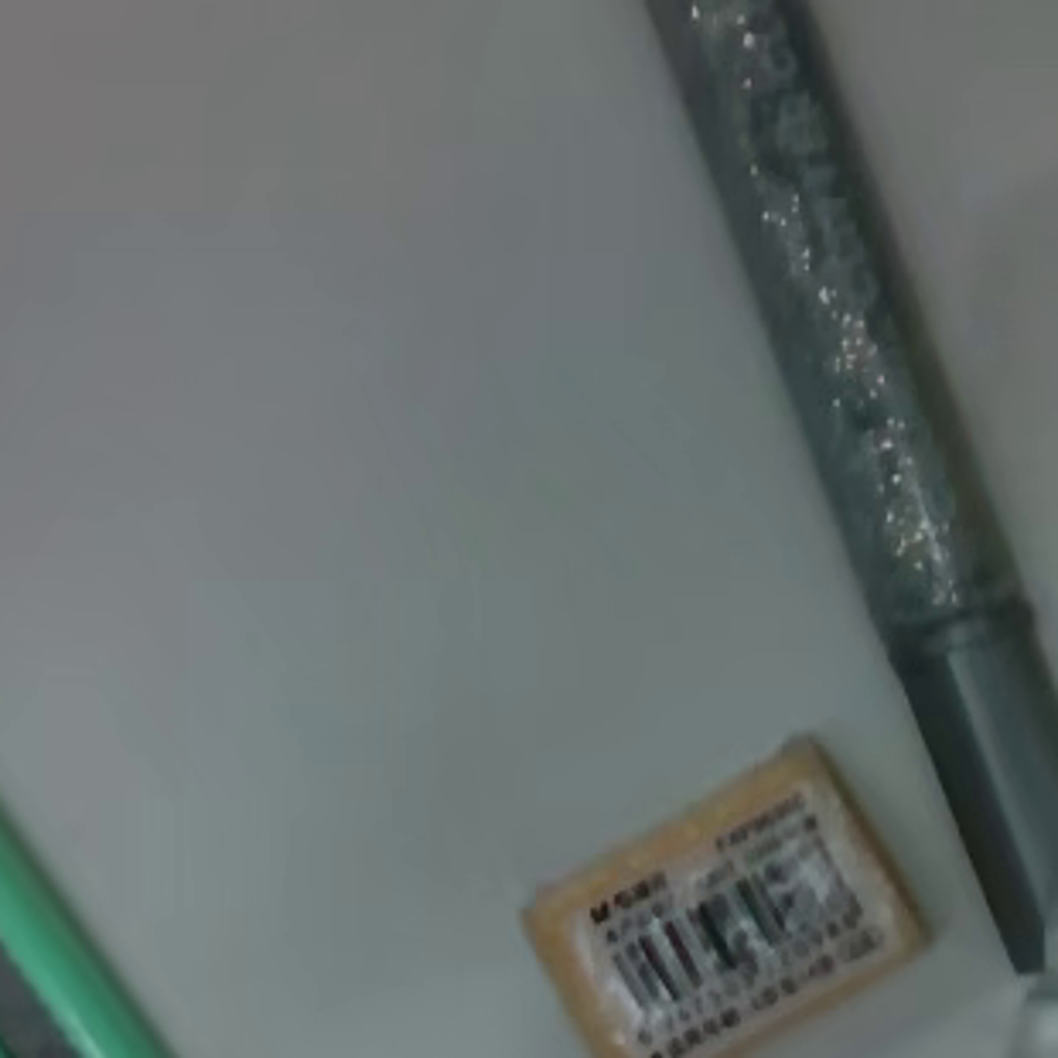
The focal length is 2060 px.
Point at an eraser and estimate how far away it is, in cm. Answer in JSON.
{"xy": [759, 906], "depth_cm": 18.8}
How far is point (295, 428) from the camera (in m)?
0.202
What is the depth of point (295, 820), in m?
0.201
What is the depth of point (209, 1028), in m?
0.202
